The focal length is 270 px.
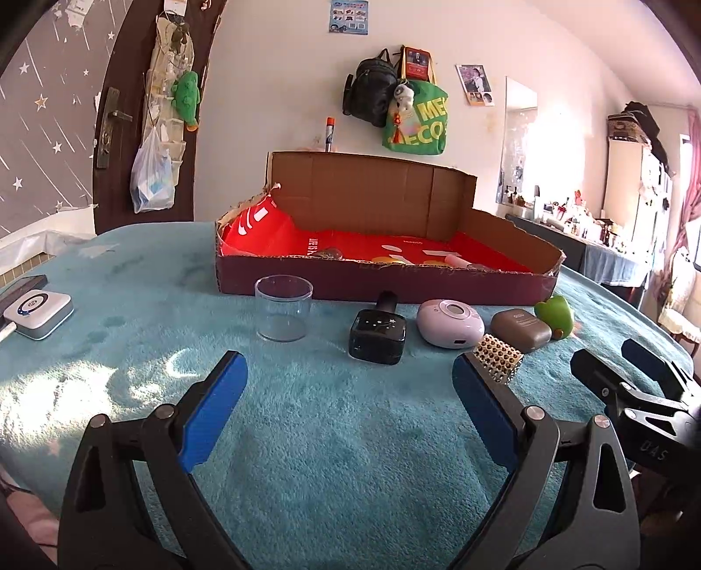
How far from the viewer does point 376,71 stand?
35.75 inches

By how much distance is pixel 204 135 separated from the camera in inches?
44.49

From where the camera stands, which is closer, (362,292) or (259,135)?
(362,292)

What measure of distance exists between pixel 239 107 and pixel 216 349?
1.408 m

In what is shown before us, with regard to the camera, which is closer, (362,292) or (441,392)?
(441,392)

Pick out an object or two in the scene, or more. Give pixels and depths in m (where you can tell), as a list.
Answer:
- teal blanket (333, 439): 0.106 m
- clear cup (283, 314)
- black bottle (377, 335): 0.159 m
- cardboard box (385, 287): 0.227 m

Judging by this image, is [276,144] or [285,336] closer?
[285,336]

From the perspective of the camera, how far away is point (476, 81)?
1139mm

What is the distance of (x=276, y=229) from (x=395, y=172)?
22.8 centimetres

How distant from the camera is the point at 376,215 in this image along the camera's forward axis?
46.2 centimetres

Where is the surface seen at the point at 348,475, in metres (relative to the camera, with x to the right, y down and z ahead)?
(0.000, 0.079, 0.089)

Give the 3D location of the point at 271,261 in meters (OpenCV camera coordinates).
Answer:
(-0.059, -0.014, 0.204)

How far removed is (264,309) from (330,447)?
0.309 ft

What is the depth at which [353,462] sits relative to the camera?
95 millimetres

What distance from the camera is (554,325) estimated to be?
0.629 feet

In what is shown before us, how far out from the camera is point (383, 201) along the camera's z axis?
0.454 meters

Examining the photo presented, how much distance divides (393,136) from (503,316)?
3.788 ft

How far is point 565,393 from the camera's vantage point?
0.422 feet
